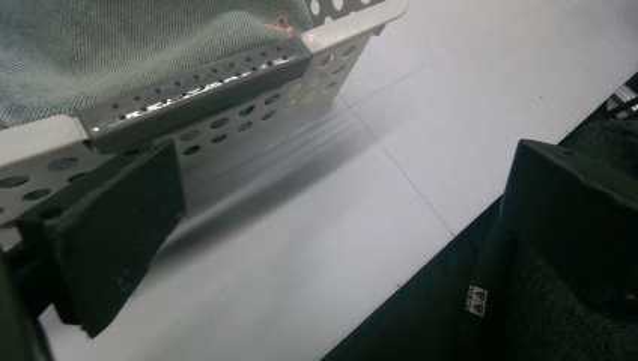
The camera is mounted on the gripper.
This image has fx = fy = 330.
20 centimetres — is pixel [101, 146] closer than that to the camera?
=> Yes.
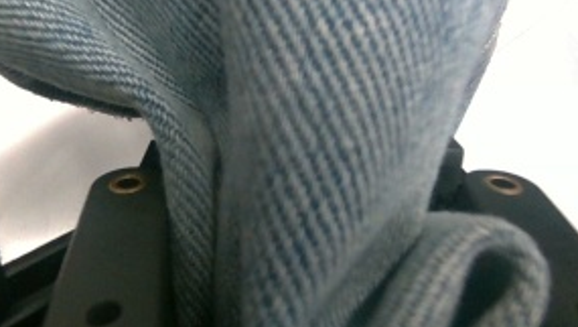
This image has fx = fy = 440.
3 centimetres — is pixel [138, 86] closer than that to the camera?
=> No.
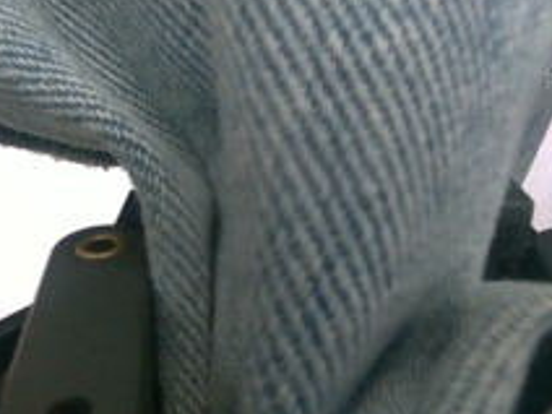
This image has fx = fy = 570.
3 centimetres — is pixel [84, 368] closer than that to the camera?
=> No.
